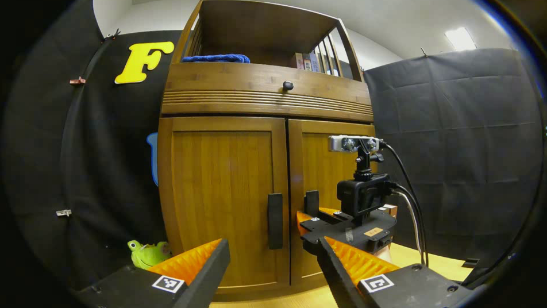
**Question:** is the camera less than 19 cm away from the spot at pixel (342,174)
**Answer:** No.

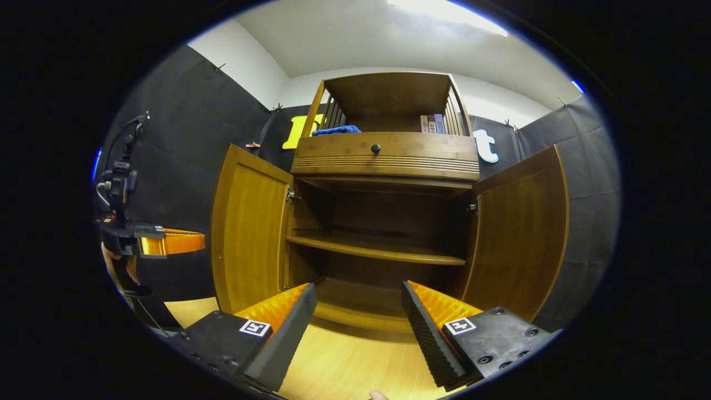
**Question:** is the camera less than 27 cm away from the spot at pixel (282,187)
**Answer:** No.

